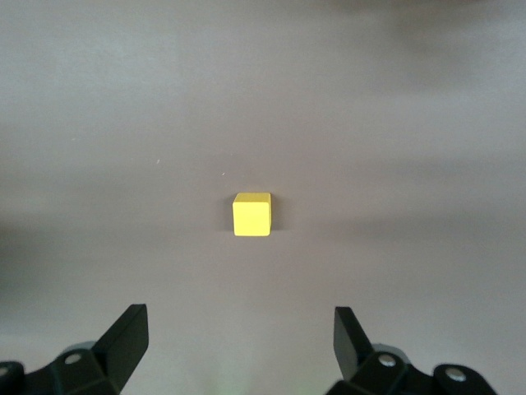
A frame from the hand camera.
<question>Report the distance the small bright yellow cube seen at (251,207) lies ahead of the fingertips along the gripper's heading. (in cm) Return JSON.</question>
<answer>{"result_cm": 27.1}</answer>
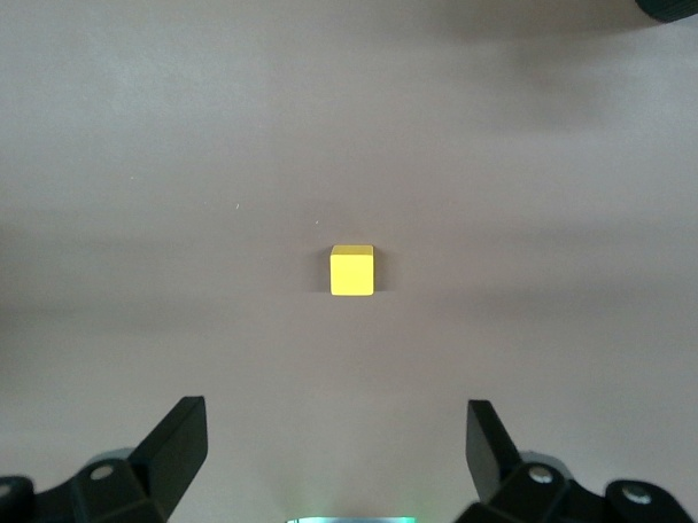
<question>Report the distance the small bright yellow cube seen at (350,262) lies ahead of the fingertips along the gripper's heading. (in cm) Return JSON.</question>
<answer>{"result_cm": 34.9}</answer>
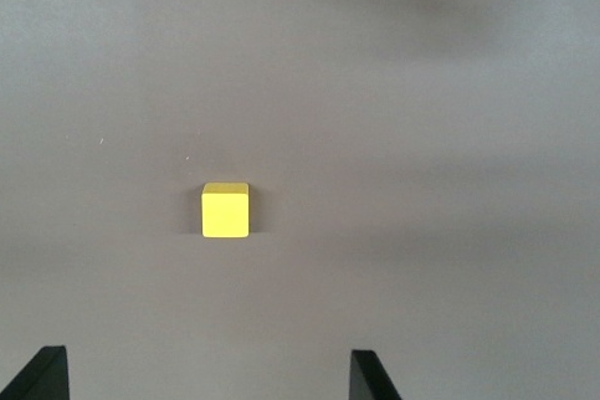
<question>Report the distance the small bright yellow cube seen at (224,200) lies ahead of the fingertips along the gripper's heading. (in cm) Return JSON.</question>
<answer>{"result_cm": 34.8}</answer>
